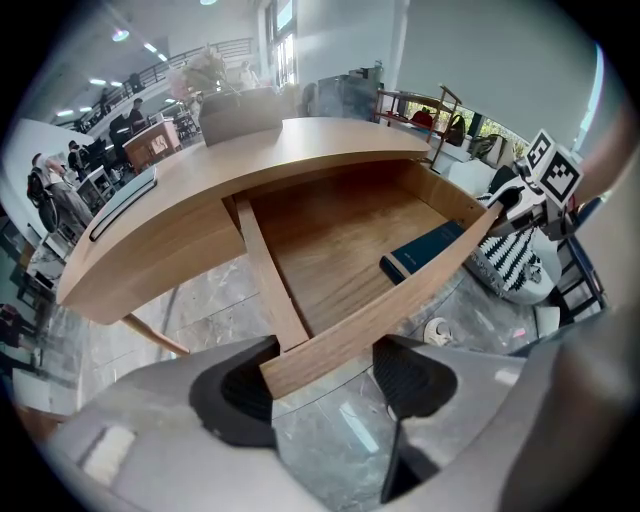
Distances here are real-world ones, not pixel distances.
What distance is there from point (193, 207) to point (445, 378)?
22.3cm

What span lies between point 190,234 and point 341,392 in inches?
19.52

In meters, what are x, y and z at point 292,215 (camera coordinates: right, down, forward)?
(-0.045, -0.066, 0.211)

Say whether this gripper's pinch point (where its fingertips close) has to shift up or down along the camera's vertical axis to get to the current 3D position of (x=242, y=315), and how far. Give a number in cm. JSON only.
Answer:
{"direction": "down", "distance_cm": 13.5}

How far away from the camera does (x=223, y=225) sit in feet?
0.577

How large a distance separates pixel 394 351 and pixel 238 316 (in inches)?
20.81

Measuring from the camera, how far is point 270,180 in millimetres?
139

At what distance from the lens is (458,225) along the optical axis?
197 mm

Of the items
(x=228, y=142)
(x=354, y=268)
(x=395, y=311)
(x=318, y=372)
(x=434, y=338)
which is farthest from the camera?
(x=434, y=338)

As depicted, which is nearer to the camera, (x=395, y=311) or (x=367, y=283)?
(x=395, y=311)

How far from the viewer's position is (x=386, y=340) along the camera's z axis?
95 millimetres

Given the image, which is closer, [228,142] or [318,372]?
[318,372]

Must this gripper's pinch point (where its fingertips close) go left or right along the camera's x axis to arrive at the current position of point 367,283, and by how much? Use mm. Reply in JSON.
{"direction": "right", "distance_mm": 39}

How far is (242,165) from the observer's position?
13.9cm

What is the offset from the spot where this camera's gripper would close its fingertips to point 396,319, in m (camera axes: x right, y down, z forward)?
(0.043, -0.012, -0.014)

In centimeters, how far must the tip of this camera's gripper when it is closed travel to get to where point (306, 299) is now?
5.1

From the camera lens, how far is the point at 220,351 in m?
0.069

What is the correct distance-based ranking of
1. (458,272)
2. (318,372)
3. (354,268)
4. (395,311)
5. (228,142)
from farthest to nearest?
(458,272) > (228,142) > (354,268) > (395,311) > (318,372)

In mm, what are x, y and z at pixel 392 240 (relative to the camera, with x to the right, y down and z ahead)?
(94, -28, 196)

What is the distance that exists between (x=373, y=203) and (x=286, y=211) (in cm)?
14.5

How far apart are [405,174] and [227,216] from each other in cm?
34.2

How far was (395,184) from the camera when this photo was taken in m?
0.295

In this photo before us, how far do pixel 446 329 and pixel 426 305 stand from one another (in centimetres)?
11.4

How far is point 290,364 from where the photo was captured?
6.4 cm

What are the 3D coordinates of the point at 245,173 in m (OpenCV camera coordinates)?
(-0.075, -0.084, 0.124)

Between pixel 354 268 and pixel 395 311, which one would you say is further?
pixel 354 268

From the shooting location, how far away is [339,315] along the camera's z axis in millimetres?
140
